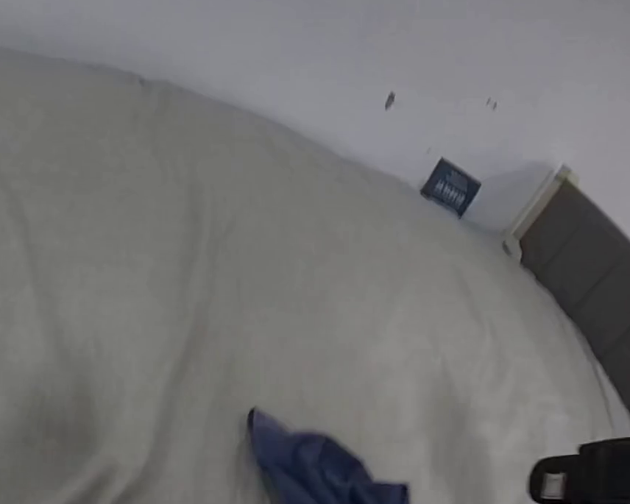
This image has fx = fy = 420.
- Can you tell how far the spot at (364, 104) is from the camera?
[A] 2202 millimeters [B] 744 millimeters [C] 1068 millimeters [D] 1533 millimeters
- C
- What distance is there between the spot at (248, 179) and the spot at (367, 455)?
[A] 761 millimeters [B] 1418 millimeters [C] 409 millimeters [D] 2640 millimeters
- C
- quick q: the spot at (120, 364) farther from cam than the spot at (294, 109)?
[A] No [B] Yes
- A
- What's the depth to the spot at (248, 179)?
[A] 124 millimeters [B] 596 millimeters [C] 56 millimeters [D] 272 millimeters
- B
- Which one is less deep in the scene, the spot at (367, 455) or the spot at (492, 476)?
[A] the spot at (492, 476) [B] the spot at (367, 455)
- B
